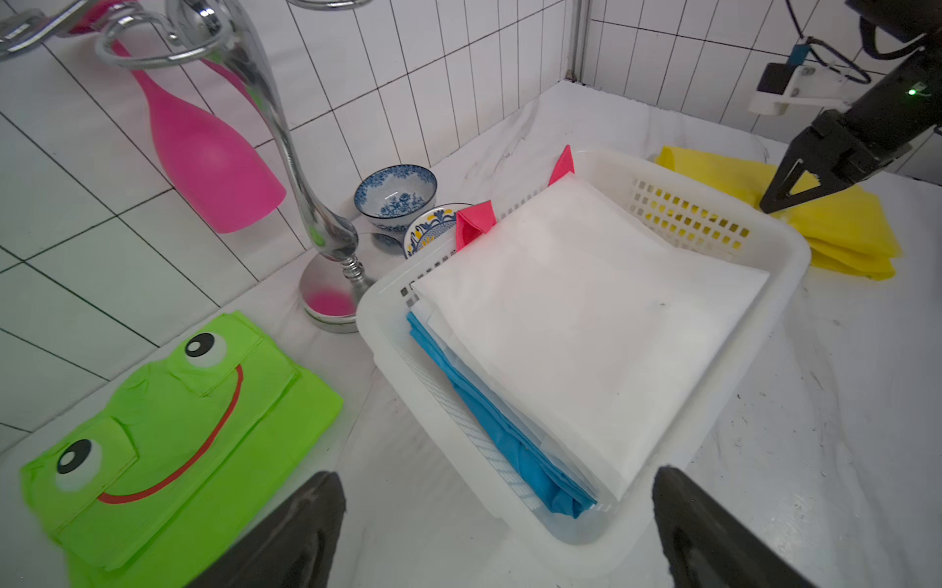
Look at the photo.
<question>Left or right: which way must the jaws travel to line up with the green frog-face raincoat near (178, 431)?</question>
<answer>Left</answer>
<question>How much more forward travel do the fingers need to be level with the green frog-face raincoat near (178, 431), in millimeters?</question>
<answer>166 mm</answer>
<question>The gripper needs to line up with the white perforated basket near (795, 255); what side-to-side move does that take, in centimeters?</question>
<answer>27.6 cm to the right</answer>
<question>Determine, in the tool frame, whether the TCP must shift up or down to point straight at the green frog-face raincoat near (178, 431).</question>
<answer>Down</answer>
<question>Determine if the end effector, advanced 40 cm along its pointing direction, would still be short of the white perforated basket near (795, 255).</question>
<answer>No</answer>
